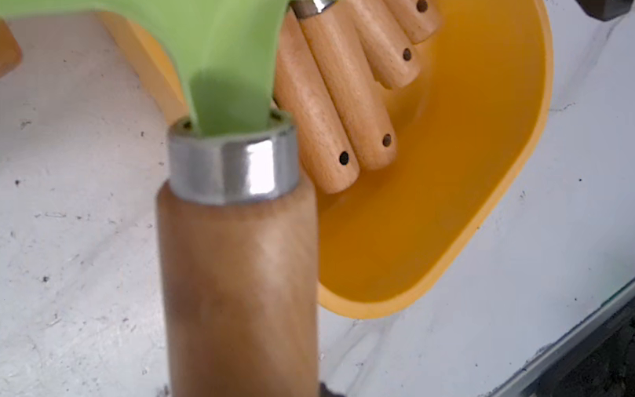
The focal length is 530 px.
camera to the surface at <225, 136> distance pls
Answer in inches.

2.7 in.

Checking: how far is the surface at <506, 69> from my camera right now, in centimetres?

24.1 cm.

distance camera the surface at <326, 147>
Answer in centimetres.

23.2 cm.

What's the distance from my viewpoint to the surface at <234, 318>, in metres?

0.072 m.

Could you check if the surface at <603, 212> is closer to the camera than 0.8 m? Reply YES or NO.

YES.

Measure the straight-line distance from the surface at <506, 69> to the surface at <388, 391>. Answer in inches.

6.9 in.

